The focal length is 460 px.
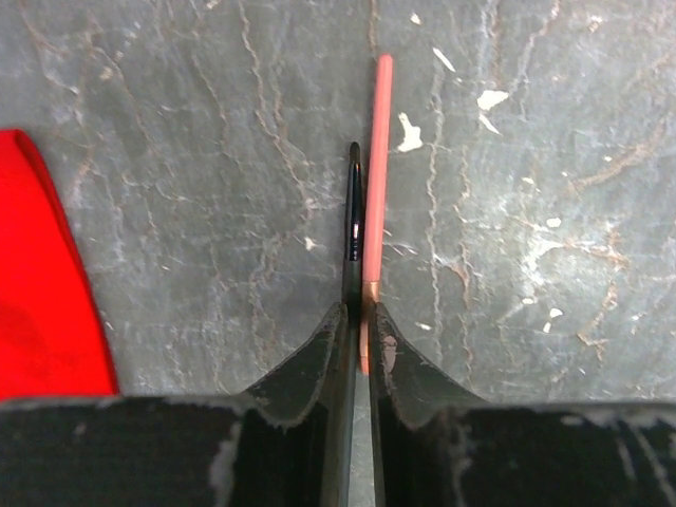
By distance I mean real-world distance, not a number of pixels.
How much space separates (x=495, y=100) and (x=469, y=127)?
0.01m

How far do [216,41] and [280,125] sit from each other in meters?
0.03

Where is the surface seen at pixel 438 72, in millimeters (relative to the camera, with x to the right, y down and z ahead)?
(28, -51, 127)

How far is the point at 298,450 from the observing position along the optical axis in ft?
0.15

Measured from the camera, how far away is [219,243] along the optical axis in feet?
0.50

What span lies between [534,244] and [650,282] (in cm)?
4.0

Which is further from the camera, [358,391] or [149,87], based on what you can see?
[358,391]

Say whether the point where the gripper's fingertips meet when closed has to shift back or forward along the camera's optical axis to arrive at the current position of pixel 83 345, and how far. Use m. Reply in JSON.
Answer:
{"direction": "forward", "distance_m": 0.020}

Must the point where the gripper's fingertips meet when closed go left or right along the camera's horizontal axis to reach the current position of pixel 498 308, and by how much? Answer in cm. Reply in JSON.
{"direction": "right", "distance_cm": 4.6}

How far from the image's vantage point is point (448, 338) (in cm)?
15.5

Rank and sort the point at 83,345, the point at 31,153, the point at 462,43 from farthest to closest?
the point at 83,345 > the point at 31,153 > the point at 462,43

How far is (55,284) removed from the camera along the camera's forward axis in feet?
0.53

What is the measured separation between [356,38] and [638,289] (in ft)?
0.38

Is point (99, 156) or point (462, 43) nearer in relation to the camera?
point (462, 43)

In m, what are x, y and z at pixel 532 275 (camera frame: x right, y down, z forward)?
(0.063, 0.007, 0.144)

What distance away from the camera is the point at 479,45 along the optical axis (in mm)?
123

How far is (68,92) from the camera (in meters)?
0.14

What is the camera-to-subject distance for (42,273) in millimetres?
161

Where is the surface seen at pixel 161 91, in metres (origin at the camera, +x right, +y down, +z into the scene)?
(-0.052, -0.048, 0.138)

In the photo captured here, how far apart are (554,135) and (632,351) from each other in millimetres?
80

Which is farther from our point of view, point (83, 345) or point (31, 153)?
point (83, 345)

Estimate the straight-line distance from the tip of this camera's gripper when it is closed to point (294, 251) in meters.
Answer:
0.03

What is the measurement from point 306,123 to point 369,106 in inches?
0.75

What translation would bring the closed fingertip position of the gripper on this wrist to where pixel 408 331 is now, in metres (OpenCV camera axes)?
(0.018, 0.008, 0.007)

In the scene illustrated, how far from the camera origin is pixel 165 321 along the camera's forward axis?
16.7 centimetres

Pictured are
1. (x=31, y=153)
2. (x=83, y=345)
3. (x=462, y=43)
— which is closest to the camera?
(x=462, y=43)

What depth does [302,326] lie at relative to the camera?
16.0 cm
